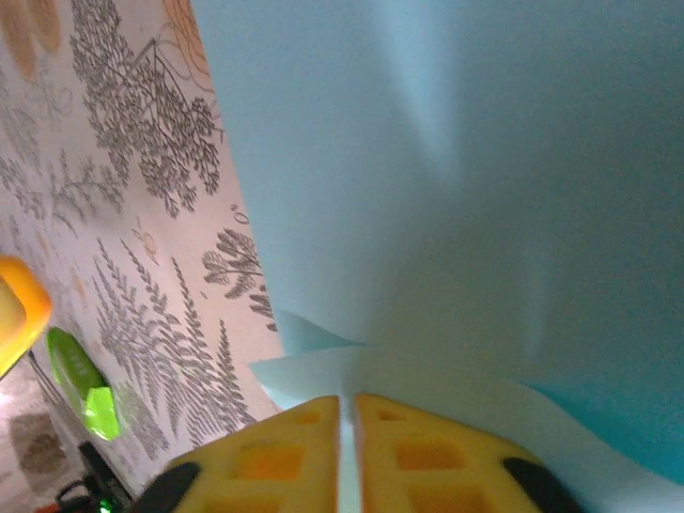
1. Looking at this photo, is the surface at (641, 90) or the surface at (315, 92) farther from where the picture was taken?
surface at (315, 92)
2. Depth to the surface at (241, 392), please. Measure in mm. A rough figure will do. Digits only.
133
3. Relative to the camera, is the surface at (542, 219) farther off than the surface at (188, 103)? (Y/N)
N.
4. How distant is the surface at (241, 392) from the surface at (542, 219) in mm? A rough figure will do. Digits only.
109
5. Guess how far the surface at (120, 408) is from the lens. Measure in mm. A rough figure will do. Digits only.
267
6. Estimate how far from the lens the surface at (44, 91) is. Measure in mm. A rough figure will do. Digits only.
171
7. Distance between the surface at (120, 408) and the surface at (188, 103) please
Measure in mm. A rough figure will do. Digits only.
240
